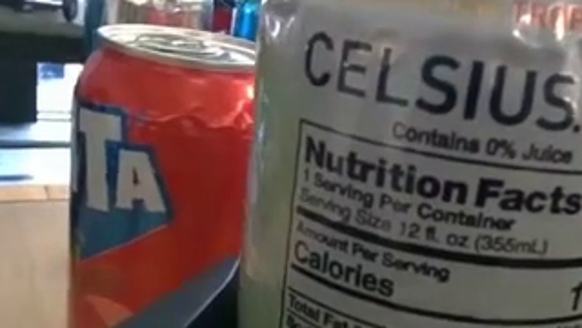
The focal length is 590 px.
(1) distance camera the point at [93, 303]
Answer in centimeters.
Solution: 18.6 cm
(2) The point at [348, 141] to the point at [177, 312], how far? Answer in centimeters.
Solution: 3.5 cm
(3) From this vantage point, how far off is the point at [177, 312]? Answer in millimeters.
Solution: 81 mm
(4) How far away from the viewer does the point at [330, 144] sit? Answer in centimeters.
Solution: 6.5 cm
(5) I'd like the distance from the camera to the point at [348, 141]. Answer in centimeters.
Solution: 6.4 cm
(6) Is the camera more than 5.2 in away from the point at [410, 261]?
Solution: no
